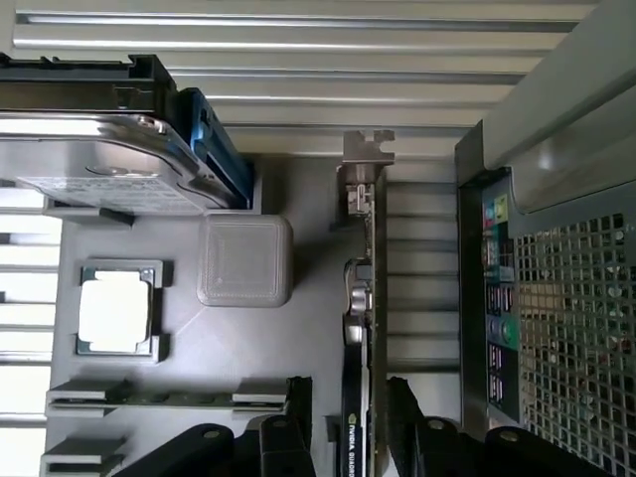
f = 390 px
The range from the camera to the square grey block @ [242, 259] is 0.119 meters.
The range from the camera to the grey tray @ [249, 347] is 0.255 meters.
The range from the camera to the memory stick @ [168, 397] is 0.244 meters.
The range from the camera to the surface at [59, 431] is 0.249 meters.
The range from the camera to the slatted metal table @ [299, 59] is 0.280 meters.
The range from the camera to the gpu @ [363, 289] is 0.185 meters.
